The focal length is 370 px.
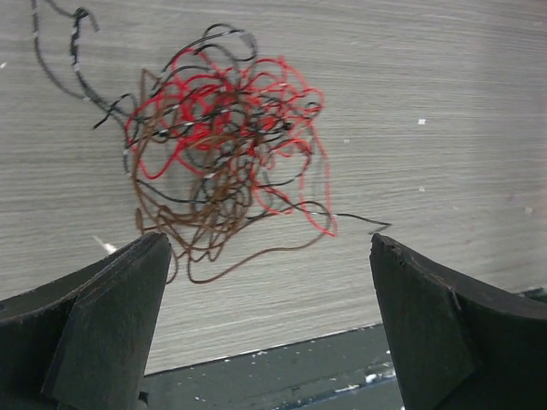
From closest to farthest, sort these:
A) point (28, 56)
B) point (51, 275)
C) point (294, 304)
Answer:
point (28, 56)
point (51, 275)
point (294, 304)

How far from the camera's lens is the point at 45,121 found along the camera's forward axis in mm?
223

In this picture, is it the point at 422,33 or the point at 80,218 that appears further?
the point at 422,33

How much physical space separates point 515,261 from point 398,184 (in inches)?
7.76

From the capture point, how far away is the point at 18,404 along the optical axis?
66mm

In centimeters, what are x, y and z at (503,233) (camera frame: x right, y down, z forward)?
(25.1, 3.1, 39.2)

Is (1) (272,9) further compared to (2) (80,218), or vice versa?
(1) (272,9)

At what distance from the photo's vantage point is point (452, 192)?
354 millimetres

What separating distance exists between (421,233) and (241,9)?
9.90 inches

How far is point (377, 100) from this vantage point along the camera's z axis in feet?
1.005

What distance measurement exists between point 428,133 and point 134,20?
10.13 inches

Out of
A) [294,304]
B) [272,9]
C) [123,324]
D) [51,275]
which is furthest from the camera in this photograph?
[294,304]

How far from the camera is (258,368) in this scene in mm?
306

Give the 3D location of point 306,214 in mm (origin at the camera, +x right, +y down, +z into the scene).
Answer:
(27, 8, 299)

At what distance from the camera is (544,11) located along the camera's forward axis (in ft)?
1.183

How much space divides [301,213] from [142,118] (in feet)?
0.455

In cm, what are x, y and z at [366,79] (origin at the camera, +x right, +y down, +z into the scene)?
(7.7, -10.4, 29.9)

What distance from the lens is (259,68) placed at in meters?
0.265

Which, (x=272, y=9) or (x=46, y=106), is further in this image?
(x=272, y=9)

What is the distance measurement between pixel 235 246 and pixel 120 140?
0.111 meters

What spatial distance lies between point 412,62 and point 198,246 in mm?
238

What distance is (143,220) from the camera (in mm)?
253

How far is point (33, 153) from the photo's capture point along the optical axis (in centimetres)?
22.3
